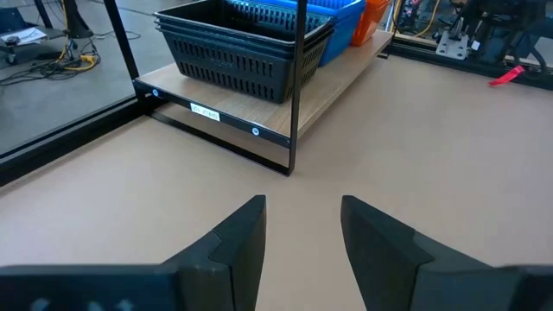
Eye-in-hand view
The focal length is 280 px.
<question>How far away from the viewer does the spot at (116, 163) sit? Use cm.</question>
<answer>27.0 cm or so.</answer>
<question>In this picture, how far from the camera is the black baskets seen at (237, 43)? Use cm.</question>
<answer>It's roughly 26.0 cm from the lens.</answer>
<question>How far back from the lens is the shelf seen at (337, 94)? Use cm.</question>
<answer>Close to 33.2 cm.</answer>
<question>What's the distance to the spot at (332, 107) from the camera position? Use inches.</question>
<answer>Approximately 15.2 in.</answer>
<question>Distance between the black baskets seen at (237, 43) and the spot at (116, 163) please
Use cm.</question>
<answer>About 16.4 cm, straight-line.</answer>
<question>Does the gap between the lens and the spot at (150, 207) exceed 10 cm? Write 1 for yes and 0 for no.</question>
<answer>1</answer>
